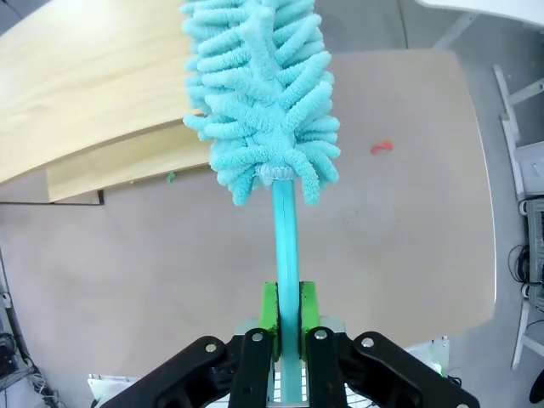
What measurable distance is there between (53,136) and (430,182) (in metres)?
0.59

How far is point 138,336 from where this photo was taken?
0.57 metres

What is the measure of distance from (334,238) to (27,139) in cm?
48.8

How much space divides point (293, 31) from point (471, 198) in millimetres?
571

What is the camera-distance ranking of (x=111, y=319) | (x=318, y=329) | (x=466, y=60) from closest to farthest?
(x=318, y=329)
(x=111, y=319)
(x=466, y=60)

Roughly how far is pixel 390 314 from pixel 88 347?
67.5cm

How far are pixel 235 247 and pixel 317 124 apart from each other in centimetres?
45.2

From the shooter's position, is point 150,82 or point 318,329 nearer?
point 318,329

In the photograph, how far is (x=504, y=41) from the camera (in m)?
1.26

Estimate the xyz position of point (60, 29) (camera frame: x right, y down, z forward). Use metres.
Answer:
(-0.212, -0.182, 0.215)

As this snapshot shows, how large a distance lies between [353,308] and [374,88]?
0.42 m

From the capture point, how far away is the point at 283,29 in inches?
4.51

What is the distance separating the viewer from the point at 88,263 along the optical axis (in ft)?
1.88

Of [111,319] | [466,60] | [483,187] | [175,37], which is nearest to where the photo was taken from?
[175,37]

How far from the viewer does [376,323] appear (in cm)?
54.2

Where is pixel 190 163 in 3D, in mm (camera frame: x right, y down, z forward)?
(-107, -62, 392)

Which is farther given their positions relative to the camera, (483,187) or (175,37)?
(483,187)

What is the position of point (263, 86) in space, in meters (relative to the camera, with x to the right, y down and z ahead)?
(-0.003, -0.049, 0.114)

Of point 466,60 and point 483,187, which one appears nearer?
point 483,187

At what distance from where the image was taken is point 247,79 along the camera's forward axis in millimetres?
113

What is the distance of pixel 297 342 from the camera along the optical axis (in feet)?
0.40

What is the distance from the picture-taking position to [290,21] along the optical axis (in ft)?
0.39

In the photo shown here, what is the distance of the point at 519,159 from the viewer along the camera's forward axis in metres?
1.24
